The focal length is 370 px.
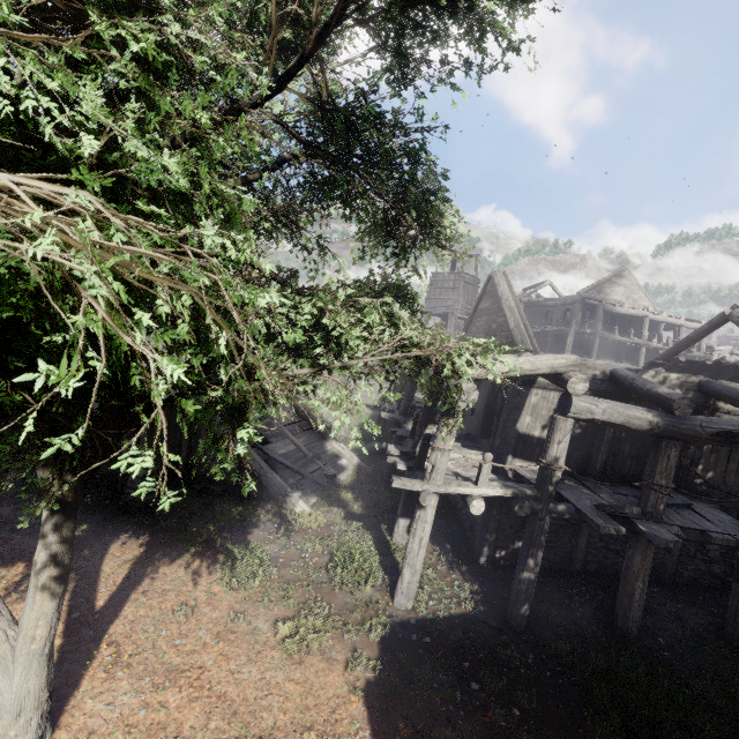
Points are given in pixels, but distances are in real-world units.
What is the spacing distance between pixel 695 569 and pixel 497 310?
30.1 ft

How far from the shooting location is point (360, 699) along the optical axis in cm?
595

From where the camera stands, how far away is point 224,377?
3826 millimetres

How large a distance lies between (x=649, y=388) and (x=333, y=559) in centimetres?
863

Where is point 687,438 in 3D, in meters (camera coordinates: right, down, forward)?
(6.54, 1.41, 7.60)

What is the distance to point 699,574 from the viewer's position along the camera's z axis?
991 centimetres

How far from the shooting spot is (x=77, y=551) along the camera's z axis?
891 cm

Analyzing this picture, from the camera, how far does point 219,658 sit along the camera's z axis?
21.0ft

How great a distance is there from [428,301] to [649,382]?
28.7 meters

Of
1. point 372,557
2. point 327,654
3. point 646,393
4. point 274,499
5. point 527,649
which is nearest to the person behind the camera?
point 327,654

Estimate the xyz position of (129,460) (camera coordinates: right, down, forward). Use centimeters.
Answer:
(-76, 29, 118)

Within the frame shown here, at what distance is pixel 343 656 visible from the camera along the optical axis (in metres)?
6.71

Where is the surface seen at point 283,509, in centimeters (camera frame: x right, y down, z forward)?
(-273, 446, 1174)

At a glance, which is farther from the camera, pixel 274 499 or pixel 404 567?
pixel 274 499

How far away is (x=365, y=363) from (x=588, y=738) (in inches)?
264

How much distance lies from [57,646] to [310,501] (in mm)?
7078

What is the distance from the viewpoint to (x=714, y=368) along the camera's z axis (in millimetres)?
17188

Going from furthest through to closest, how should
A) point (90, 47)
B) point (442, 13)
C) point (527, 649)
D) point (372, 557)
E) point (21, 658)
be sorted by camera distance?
point (372, 557) → point (527, 649) → point (21, 658) → point (442, 13) → point (90, 47)

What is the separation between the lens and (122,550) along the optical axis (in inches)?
359

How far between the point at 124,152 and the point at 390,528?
1100 centimetres

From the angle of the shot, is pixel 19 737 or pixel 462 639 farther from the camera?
pixel 462 639

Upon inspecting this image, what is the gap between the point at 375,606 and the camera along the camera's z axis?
8023 millimetres

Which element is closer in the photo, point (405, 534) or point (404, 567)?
point (404, 567)
